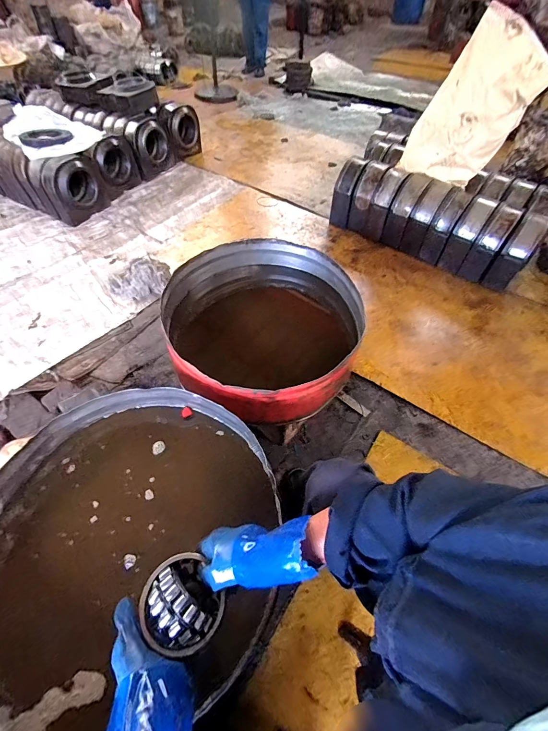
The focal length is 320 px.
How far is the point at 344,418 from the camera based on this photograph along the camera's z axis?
3.415 feet

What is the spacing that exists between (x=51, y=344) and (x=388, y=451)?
4.129 ft

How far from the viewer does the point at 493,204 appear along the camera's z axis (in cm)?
118.0

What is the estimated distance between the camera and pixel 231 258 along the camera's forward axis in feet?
3.201

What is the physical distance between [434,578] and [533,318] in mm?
1297

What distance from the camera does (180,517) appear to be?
2.075 feet

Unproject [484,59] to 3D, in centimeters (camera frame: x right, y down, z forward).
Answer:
(72.6, -105.3, 109.8)

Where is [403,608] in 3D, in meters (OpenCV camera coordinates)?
(0.122, 0.230, 0.302)

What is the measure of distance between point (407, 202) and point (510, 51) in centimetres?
50.9

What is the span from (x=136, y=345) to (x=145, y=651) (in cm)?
95.9

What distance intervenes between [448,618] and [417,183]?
1431 millimetres

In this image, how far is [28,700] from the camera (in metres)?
0.576

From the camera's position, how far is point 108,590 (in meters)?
0.559

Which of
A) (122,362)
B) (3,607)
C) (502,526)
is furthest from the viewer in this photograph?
(122,362)

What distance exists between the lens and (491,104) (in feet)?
3.716

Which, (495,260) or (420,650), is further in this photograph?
(495,260)

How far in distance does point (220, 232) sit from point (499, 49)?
3.960ft

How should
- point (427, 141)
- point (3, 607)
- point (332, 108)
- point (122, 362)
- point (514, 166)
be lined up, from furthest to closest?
point (332, 108)
point (514, 166)
point (427, 141)
point (122, 362)
point (3, 607)

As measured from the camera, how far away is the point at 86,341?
3.933 feet

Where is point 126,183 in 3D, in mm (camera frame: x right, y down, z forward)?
(-846, -1044, 1827)

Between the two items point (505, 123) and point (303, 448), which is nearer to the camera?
point (303, 448)

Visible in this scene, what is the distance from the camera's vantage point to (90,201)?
166.5 centimetres

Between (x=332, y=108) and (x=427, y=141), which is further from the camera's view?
(x=332, y=108)
